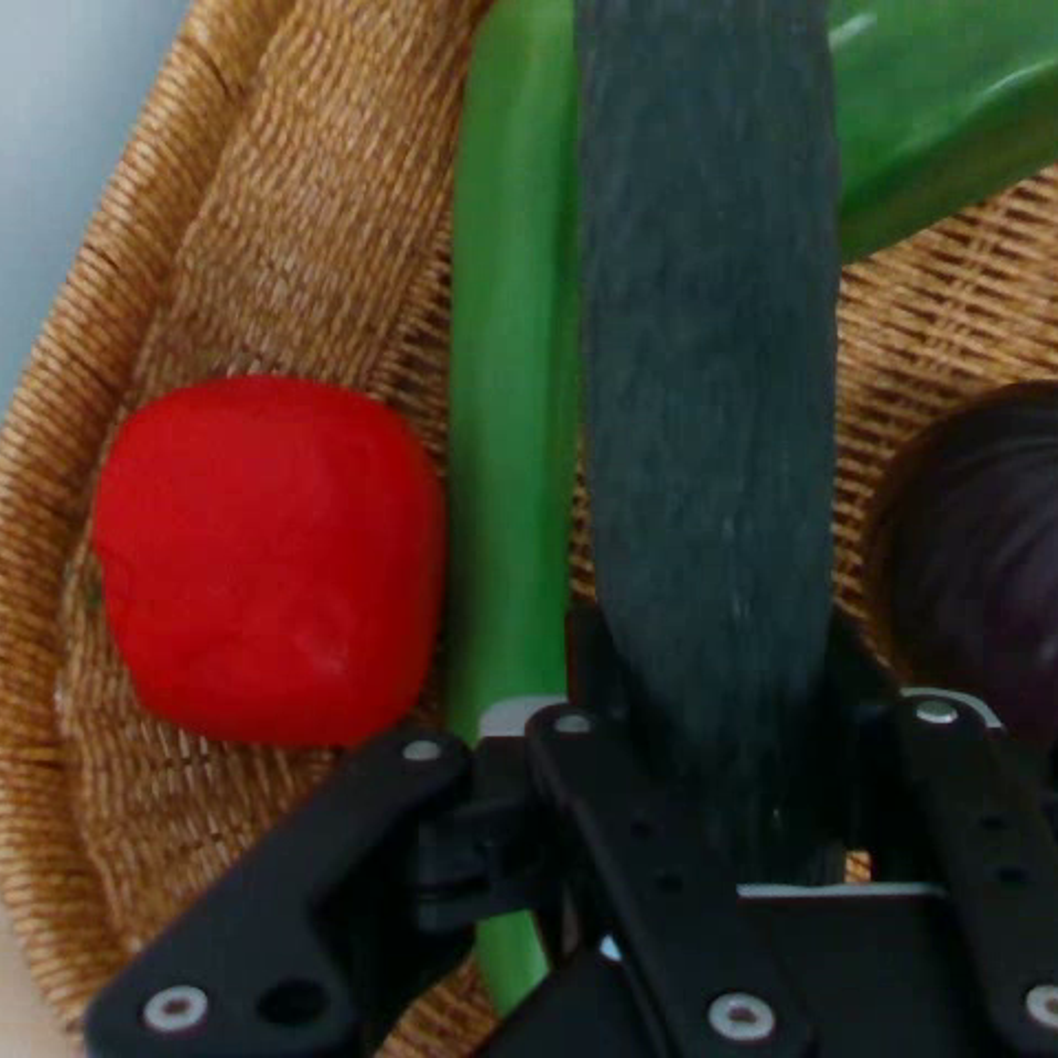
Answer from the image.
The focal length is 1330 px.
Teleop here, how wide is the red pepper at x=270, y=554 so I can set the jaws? 2.8 inches
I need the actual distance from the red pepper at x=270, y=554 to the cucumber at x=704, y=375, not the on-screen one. 5.0 inches
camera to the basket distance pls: 12.3 inches
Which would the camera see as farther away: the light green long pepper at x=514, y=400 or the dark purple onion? the light green long pepper
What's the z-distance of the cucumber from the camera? 6.2 inches
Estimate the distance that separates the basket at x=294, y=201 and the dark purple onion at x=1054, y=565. 7.3 inches
